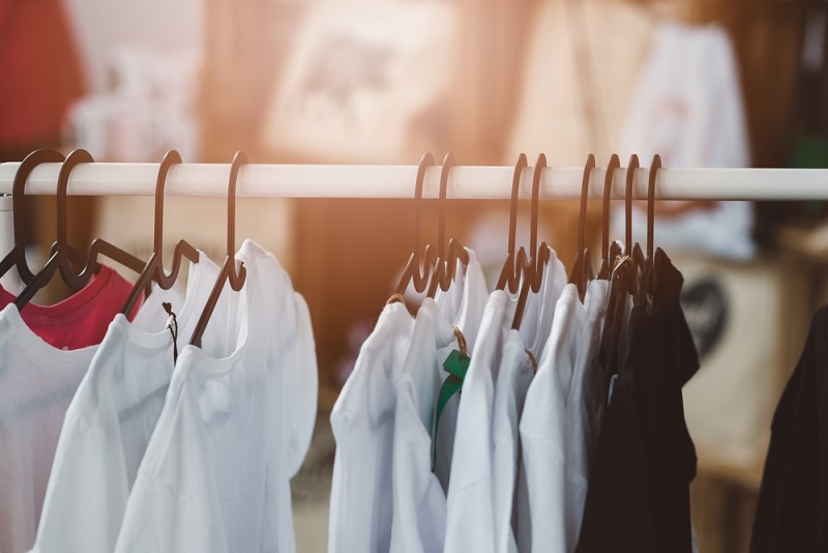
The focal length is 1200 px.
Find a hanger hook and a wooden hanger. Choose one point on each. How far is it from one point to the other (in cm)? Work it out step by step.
Hanger hook: pixel (510, 255), depth ≈ 98.6 cm
Wooden hanger: pixel (231, 254), depth ≈ 99.7 cm
Offset across the image ≈ 23.1 cm
Depth offset = 99.7 − 98.6 = 1.1 cm
Distance = √(offset across the image² + depth offset²) = √(23.1² + 1.1²) = 23.1 cm
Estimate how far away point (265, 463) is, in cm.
106.2
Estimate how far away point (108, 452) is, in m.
0.920
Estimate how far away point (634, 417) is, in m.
0.906
